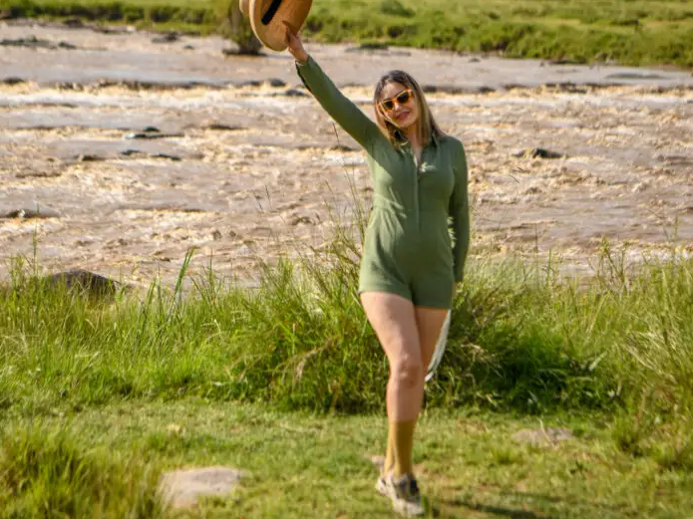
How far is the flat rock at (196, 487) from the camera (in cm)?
500.4
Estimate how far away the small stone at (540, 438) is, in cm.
573.8
